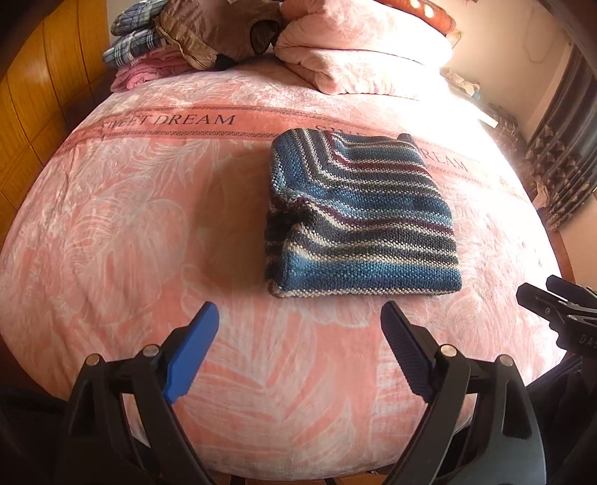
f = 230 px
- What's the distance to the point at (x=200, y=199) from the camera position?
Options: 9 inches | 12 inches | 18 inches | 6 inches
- 12 inches
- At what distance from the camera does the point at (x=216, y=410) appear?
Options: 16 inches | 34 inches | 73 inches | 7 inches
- 7 inches
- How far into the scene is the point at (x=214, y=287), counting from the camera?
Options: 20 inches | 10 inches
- 10 inches
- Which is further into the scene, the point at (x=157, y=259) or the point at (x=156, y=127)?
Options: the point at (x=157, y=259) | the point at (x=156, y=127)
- the point at (x=156, y=127)
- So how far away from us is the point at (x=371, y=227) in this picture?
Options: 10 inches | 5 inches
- 10 inches
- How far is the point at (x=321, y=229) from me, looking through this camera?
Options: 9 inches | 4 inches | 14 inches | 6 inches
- 9 inches
